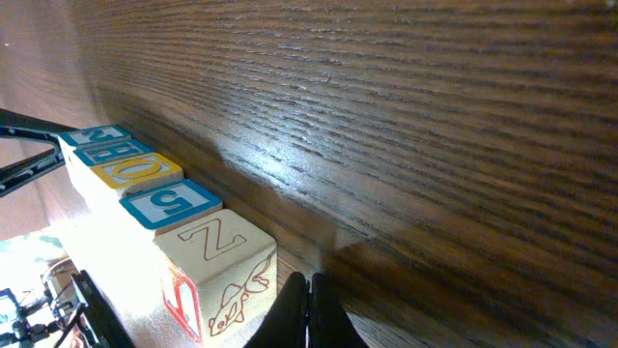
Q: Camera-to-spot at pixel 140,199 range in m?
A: 0.122 meters.
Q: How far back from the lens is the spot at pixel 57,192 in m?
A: 0.495 meters.
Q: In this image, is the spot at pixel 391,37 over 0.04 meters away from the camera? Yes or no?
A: Yes.
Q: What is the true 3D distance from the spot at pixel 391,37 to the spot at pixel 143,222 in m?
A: 0.097 meters.
